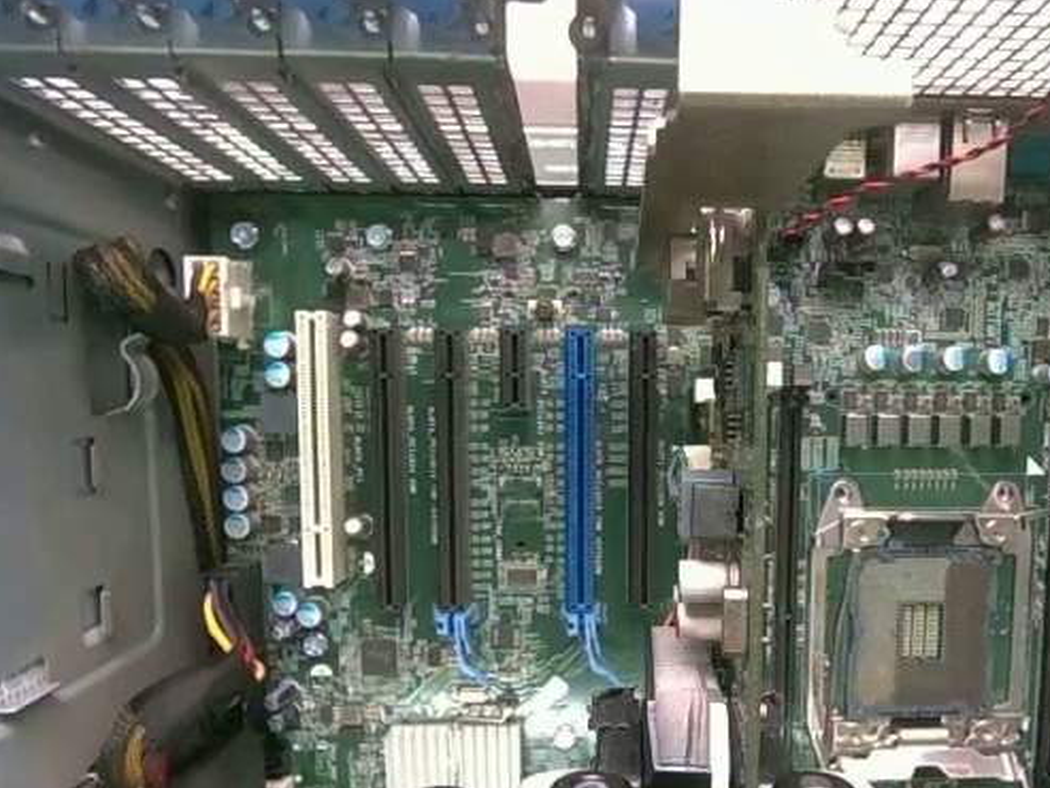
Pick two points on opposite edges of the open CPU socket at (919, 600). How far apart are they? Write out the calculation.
Physical size ≈ 8.0 cm
Edge pixels: (917, 741), (921, 511)
Size in pixels = sqrt((921 - 917)^2 + (741 - 511)^2) = 230 px
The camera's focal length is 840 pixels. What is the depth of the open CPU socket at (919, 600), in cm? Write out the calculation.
Distance from the camera = focal length * physical size / size in pixels = 840 * 8.0 / 230 = 29.2 cm
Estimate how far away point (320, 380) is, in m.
0.26
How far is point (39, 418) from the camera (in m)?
0.19
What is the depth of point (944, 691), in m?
0.29
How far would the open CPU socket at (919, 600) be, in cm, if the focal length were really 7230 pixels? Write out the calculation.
Distance from the camera = focal length * physical size / size in pixels = 7230 * 8.0 / 230 = 251.5 cm
